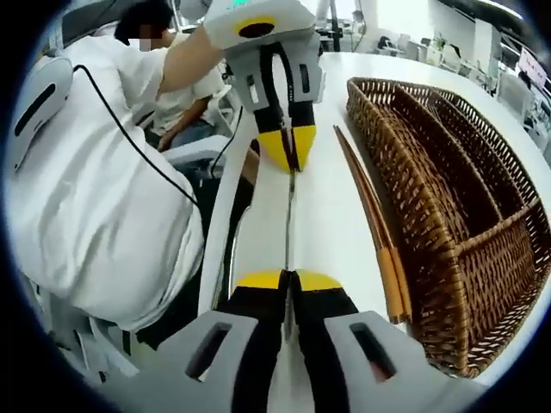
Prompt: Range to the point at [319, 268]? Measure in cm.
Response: The camera is 12.4 cm from the point at [319, 268].

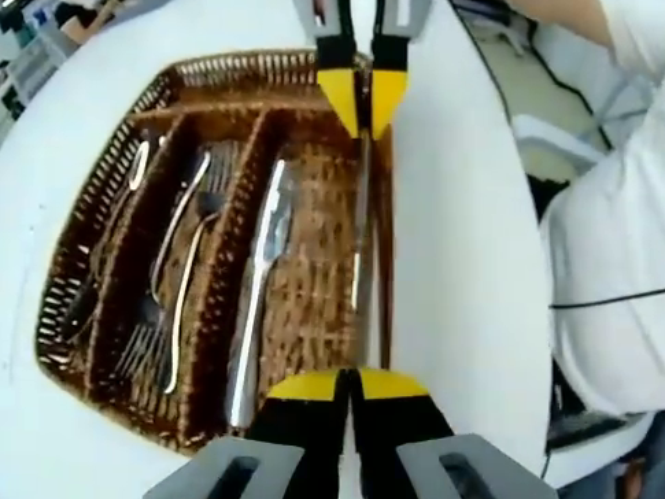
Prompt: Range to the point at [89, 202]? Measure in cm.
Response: The camera is 20.0 cm from the point at [89, 202].

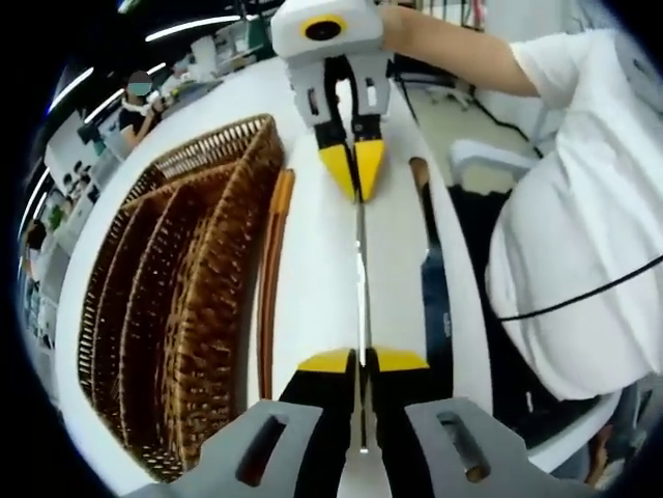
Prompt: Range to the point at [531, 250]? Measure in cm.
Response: The camera is 18.7 cm from the point at [531, 250].

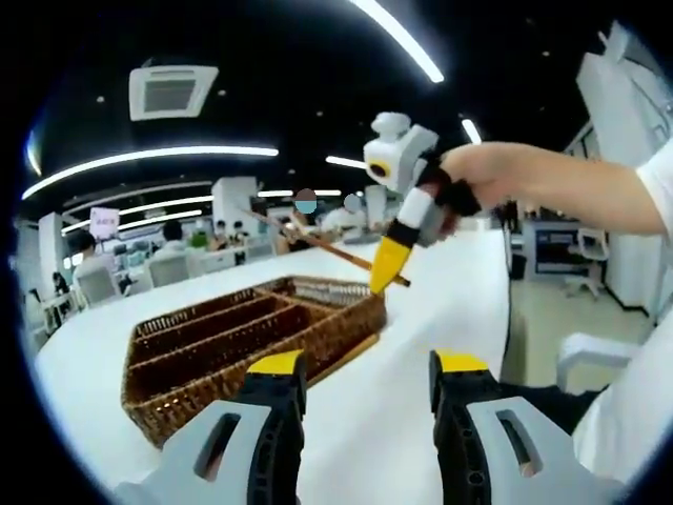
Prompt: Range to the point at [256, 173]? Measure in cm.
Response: The camera is 391.6 cm from the point at [256, 173].

